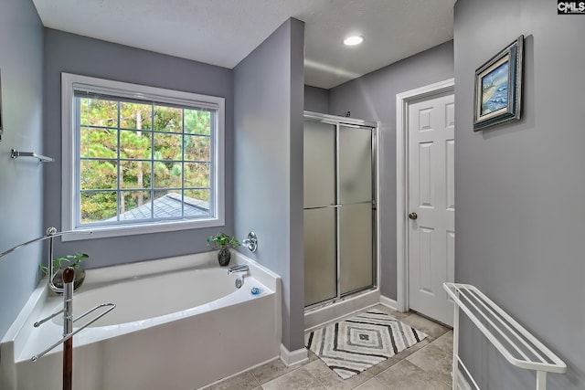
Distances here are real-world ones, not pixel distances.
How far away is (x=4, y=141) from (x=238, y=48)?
66.9 inches

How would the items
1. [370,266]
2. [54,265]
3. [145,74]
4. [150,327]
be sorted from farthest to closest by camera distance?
1. [370,266]
2. [145,74]
3. [54,265]
4. [150,327]

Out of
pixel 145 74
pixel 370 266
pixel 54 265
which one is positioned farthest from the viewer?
pixel 370 266

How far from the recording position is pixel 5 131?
1.33 metres

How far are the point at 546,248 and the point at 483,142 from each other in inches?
24.2

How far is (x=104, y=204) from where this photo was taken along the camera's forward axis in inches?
91.6

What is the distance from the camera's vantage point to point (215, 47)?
7.64 ft

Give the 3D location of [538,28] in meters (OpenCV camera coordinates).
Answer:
(0.95, -0.64, 1.06)

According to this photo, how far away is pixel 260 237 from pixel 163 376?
1115mm

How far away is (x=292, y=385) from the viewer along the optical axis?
1.73 metres

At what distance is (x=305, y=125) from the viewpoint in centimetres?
238

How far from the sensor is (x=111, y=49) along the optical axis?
2232 mm

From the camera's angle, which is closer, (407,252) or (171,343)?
(171,343)

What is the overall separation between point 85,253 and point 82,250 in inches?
1.2

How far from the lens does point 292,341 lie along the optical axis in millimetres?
1956

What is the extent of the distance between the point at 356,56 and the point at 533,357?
7.93 ft

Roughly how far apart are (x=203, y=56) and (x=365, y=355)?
283cm

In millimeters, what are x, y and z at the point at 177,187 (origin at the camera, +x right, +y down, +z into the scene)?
(-1103, -70, 2637)

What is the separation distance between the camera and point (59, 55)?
2062mm

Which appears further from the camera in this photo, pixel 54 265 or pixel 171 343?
pixel 54 265

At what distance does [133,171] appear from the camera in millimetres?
2438

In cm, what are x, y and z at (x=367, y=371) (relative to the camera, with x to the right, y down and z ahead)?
(51, 120, 186)
